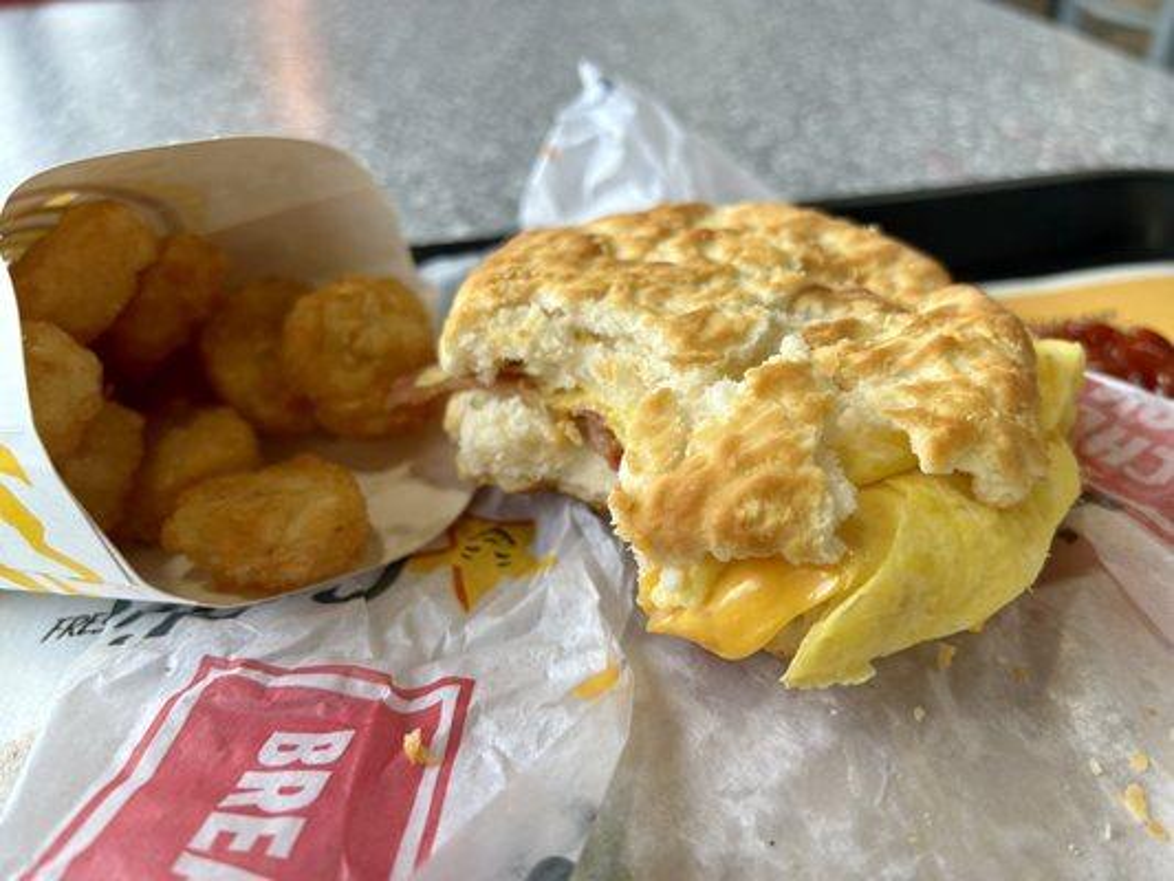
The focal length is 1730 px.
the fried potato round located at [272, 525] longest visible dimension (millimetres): 31
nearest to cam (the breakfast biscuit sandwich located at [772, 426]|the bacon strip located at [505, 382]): breakfast biscuit sandwich
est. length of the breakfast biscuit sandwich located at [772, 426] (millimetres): 90
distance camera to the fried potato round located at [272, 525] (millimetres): 261
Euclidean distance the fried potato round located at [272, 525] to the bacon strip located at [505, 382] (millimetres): 42
